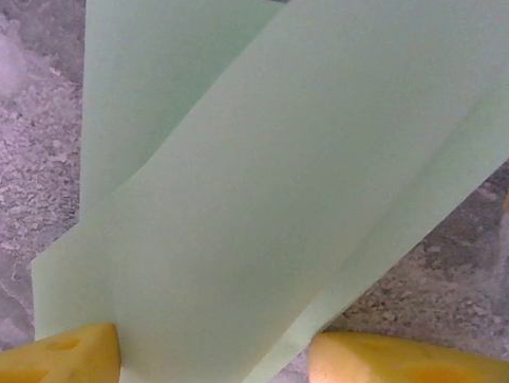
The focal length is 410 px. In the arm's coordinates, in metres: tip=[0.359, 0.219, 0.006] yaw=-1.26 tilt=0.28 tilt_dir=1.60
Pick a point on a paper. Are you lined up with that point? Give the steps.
Paper: pixel (269, 189)
Where the gripper would land: (227, 341)
Error right in the picture ≈ 0.010 m
Error up in the picture ≈ 0.039 m
Picture right, in the arm's axes = (cos(yaw), sin(yaw)) = (cos(-1.26), sin(-1.26)) = (0.306, -0.952)
Picture up, in the arm's axes = (-sin(yaw), cos(yaw)) = (0.952, 0.306)
Move = error right * picture right + error up * picture up = 0.010 * (0.306, -0.952) + 0.039 * (0.952, 0.306) = (0.040, 0.002) m
Goal = tip + move = (0.359, 0.219) + (0.040, 0.002) = (0.399, 0.221) m
Distance to move = sqrt(0.040^2 + 0.002^2) = 0.040 m
Lined up (within 0.02 m)? 0.040 >= 0.02, so no
